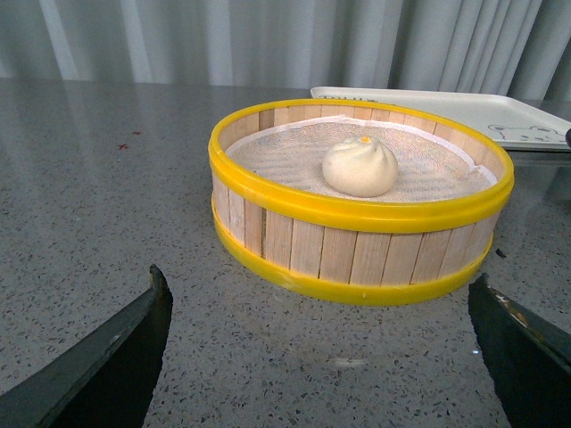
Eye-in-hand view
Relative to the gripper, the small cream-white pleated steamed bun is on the right.
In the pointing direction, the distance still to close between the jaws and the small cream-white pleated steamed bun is one hundred sixty millimetres.
